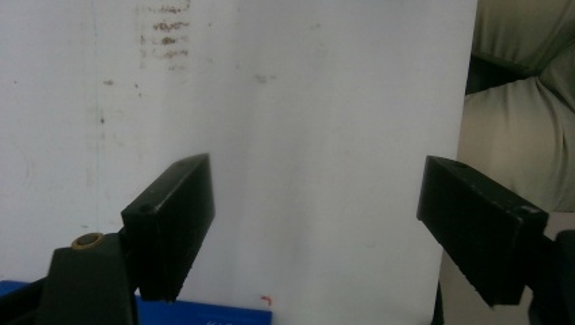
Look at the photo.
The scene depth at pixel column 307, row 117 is 23.6 cm.
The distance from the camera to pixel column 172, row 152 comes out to 24.3 cm.
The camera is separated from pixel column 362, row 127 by 23.6 cm.
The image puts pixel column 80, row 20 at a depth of 23.5 cm.
